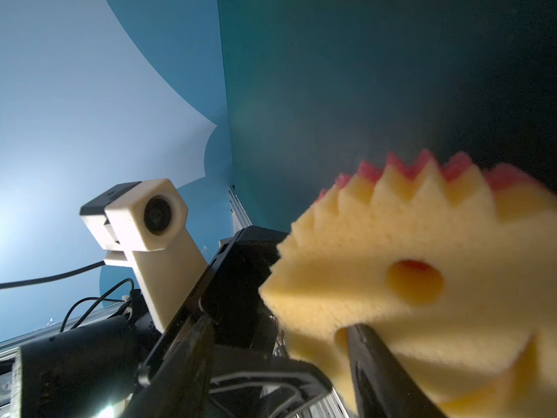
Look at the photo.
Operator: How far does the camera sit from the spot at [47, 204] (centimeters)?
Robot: It's 49.8 cm away.
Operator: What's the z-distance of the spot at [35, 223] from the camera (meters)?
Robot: It's 0.506 m away.
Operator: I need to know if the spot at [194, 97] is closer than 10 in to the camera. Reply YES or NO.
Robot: NO
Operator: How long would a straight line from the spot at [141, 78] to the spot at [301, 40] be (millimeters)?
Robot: roughly 409 mm
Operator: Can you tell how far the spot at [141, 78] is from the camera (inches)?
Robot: It's 17.9 in away.
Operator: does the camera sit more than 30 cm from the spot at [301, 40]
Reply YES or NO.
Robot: NO
